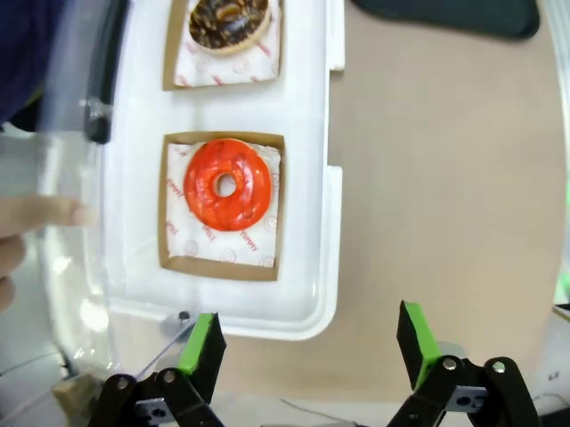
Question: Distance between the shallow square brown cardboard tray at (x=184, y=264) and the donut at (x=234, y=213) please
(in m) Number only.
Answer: 0.087

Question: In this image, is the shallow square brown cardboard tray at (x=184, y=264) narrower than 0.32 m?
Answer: yep

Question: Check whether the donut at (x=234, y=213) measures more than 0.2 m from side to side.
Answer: nope

